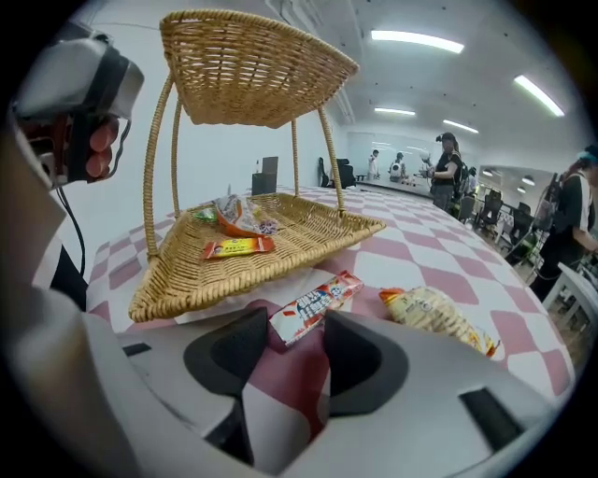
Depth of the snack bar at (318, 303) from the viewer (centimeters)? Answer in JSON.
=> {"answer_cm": 10}
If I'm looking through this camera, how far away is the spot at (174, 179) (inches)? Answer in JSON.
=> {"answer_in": 6}
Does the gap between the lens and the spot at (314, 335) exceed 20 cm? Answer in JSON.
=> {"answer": false}
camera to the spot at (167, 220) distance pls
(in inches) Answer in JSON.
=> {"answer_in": 13}
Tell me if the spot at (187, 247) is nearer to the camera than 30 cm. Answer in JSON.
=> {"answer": true}
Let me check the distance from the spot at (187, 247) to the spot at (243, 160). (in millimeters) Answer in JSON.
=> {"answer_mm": 1477}
